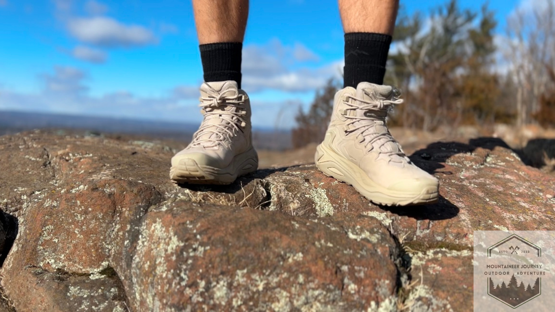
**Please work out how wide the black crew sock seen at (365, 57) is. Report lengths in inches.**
I'd say 3.5 in.

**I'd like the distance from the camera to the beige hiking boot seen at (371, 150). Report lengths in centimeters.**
I'd estimate 86.0 cm.

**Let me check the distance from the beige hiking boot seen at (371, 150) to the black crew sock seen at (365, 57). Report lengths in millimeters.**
approx 196 mm

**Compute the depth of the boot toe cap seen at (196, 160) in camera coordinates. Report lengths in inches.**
Maybe 30.9 in.

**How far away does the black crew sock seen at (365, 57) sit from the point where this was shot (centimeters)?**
I'd say 89.5 cm.

